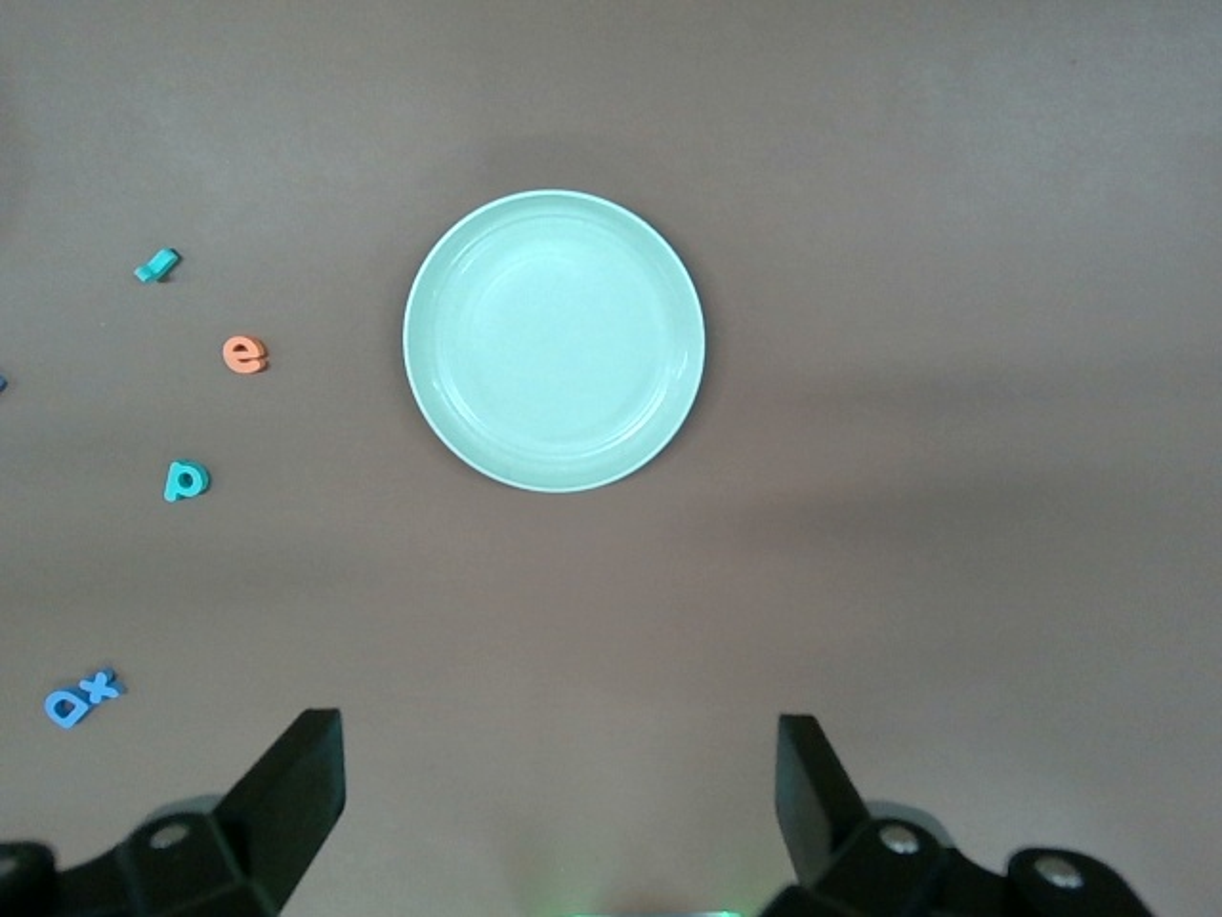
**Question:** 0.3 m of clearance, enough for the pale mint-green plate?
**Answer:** Yes

